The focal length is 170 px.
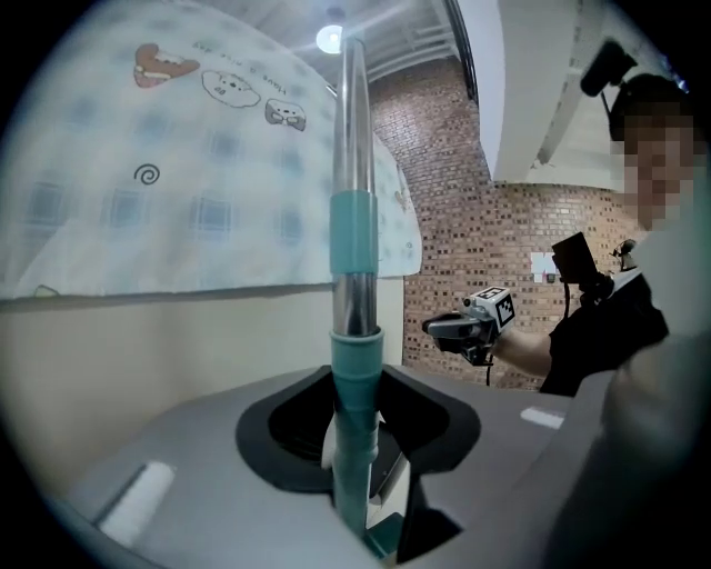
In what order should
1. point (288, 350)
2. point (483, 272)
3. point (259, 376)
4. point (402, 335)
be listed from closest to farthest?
point (259, 376)
point (288, 350)
point (402, 335)
point (483, 272)

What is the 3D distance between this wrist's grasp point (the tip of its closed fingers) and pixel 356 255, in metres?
0.075

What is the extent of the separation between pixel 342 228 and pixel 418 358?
236.7 centimetres

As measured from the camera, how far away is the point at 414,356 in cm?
206.1

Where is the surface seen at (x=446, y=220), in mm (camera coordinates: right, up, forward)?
(1049, 727, 1732)

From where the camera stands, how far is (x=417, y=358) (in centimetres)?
204.5

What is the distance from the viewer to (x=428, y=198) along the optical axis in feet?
5.950

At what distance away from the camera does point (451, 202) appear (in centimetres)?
167.1

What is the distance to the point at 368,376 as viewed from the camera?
0.080m

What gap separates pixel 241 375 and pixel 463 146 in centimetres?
263.2

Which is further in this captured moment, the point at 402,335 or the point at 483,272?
the point at 483,272

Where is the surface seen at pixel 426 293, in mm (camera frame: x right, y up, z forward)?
(858, -128, 1934)

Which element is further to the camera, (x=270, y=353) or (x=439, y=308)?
(x=439, y=308)

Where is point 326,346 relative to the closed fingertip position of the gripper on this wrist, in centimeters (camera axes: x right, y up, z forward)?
(-5.2, -4.2, 13.3)

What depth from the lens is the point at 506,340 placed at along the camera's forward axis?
263 mm

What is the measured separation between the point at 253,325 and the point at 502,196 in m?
2.313

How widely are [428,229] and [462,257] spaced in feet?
1.690

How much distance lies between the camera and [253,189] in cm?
13.7

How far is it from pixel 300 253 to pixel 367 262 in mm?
124

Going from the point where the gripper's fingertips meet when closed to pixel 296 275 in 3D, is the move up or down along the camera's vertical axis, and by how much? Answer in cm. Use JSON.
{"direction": "up", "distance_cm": 6.2}

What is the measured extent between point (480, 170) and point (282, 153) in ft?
7.499

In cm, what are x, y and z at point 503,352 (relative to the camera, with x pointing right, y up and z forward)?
(31.1, -14.6, 26.8)

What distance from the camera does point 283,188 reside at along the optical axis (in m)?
0.162

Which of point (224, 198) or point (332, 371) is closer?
point (332, 371)

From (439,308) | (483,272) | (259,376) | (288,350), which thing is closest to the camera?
(259,376)

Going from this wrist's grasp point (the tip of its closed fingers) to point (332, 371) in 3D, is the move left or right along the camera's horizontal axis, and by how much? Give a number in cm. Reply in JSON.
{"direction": "left", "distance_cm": 2.0}

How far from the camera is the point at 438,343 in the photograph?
33.0 centimetres
